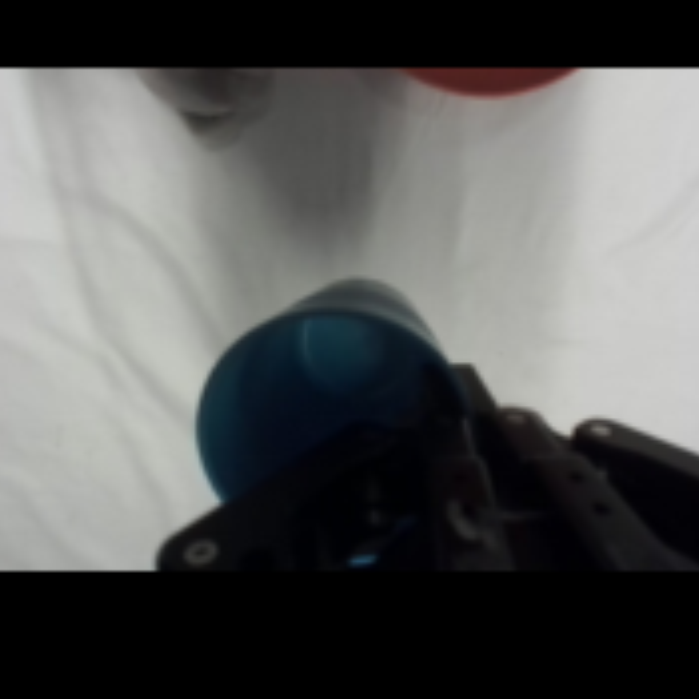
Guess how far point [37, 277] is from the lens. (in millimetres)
About 302 mm.
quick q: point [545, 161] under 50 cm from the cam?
Yes.
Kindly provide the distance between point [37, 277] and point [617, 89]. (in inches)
About 15.0 in.
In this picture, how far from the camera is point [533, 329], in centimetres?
About 35.9 cm.
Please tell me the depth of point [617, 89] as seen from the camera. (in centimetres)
About 29.2 cm.
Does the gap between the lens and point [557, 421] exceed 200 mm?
Yes.
